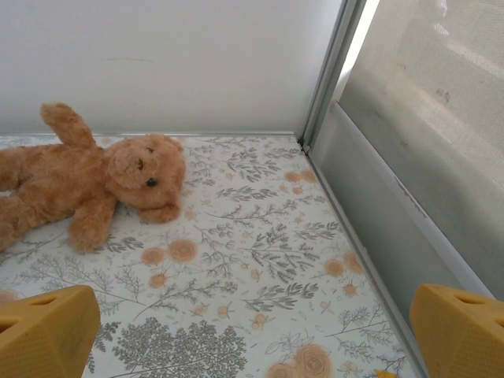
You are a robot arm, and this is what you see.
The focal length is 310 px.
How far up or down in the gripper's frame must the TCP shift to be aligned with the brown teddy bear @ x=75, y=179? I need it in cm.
9.9 down
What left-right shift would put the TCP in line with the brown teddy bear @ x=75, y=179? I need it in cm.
23.6 left
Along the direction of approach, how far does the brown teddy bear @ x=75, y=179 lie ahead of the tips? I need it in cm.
30.5
